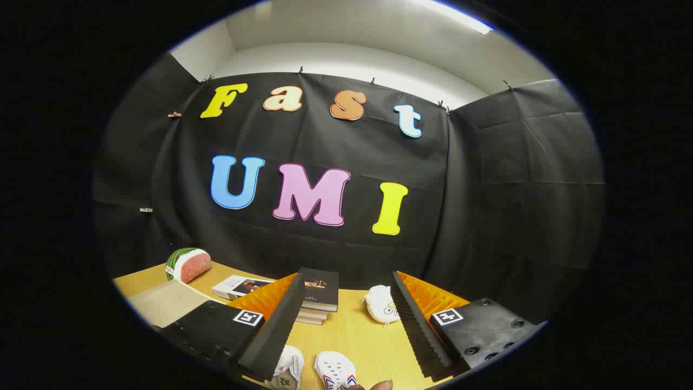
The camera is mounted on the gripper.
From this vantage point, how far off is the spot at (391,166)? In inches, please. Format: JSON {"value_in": 37.6}
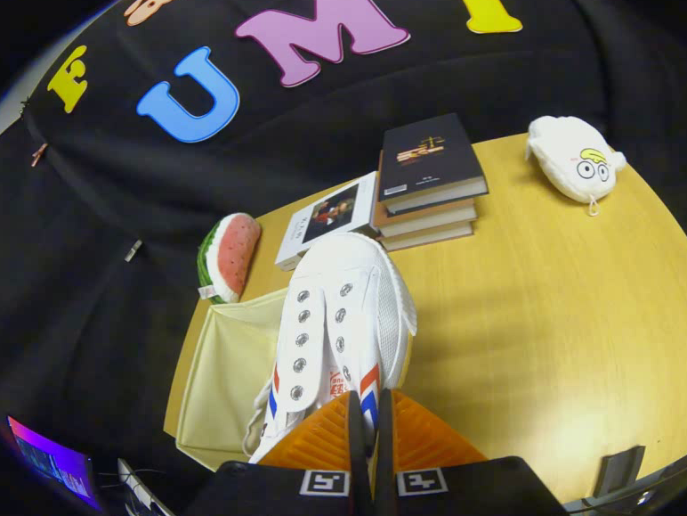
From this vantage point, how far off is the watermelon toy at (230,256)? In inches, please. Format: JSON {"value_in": 28.9}
